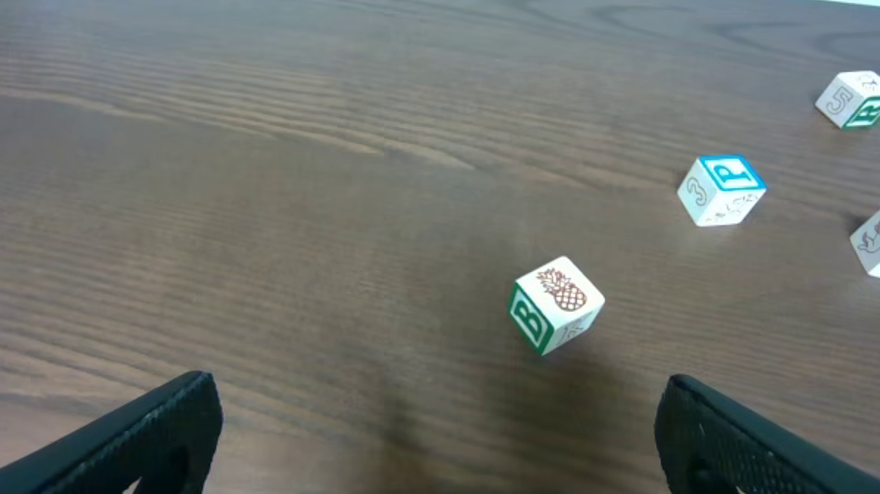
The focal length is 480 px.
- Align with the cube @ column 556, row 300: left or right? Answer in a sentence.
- Measured against the claw, the cube @ column 556, row 300 lies right.
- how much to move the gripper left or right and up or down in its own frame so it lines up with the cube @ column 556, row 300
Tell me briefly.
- Move 0.055 m to the right and 0.050 m down.
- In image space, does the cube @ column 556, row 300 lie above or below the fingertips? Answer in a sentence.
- The cube @ column 556, row 300 appears above the fingertips in the frame.
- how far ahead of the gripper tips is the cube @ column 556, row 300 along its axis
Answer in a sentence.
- The approach depth from the fingertips to the cube @ column 556, row 300 is about 0.108 m.
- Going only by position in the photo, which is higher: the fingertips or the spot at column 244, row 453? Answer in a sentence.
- In the photo, the fingertips appear higher than the spot at column 244, row 453.
